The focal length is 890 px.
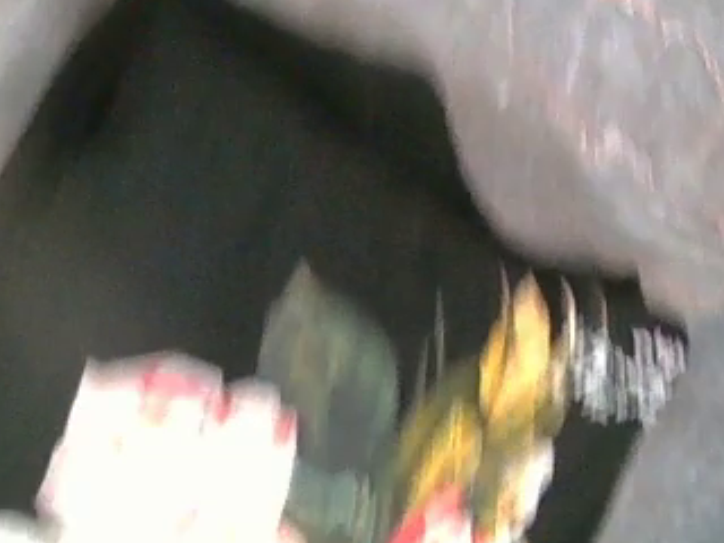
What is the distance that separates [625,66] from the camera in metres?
0.28

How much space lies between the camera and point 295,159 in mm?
207

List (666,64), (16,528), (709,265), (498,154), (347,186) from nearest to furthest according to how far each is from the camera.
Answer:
(16,528) → (347,186) → (498,154) → (666,64) → (709,265)

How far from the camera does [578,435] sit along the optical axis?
28.7 cm

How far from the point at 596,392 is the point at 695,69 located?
0.360 ft

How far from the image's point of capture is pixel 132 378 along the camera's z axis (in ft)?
0.62

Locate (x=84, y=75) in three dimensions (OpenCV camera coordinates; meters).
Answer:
(-0.055, -0.038, 0.173)

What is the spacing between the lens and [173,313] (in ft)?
0.64

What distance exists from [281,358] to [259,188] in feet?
0.13

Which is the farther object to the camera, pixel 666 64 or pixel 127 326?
pixel 666 64

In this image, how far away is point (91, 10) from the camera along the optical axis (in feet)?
0.56

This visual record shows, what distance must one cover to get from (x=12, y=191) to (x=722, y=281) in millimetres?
288

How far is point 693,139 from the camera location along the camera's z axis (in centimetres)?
31.2

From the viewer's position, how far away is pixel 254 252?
0.20 meters

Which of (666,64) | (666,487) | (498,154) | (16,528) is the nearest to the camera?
(16,528)

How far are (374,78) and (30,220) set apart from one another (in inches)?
3.50

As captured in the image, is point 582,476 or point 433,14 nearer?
point 433,14

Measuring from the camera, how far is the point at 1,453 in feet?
0.61

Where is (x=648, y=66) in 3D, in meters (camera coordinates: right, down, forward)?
(0.087, -0.063, 0.282)

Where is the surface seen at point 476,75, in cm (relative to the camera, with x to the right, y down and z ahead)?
(3.0, -5.1, 23.8)

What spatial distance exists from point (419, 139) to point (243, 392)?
3.15 inches

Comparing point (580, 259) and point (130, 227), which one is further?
point (580, 259)

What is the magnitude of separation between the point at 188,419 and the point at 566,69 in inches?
5.77
